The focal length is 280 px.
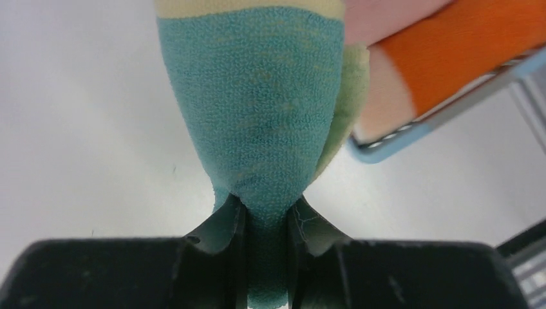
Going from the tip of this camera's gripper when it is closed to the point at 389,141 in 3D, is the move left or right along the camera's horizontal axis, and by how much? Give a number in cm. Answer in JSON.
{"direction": "right", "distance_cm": 10.4}

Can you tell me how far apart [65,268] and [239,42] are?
0.074 metres

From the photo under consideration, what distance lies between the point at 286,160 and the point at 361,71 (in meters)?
0.053

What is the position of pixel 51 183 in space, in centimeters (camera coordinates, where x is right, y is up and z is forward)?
(-27.2, -3.4, 34.1)

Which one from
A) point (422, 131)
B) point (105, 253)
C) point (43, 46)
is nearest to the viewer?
point (105, 253)

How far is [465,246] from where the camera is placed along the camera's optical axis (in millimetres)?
34

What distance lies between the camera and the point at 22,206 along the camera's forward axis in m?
0.347

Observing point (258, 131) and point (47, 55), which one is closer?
point (258, 131)

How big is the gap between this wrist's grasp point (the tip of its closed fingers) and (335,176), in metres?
0.197

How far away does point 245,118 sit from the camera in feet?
0.309

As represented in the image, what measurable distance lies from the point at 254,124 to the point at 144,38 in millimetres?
281

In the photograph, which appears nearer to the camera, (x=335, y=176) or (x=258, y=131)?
(x=258, y=131)

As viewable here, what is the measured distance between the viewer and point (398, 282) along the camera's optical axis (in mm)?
31

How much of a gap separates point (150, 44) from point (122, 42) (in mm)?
33

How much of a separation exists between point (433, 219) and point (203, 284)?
1.192 feet

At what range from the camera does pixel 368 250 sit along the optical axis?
3.3 cm

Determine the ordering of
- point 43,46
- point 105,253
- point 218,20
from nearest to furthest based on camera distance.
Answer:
point 105,253, point 218,20, point 43,46

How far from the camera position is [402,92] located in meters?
0.223

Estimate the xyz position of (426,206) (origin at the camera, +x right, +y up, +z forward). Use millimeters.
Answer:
(187, -61, 335)

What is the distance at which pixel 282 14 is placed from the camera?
0.277 feet

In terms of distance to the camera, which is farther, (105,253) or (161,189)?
(161,189)

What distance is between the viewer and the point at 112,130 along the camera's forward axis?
1.075ft

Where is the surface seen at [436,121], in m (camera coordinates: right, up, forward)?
(0.139, 0.029, 0.234)

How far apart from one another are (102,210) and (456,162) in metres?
0.433

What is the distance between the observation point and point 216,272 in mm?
51

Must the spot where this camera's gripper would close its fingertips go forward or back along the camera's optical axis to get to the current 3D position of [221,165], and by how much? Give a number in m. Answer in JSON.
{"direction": "back", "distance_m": 0.046}

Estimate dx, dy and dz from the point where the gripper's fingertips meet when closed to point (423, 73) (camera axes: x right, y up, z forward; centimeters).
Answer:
(12.1, 8.1, 6.9)
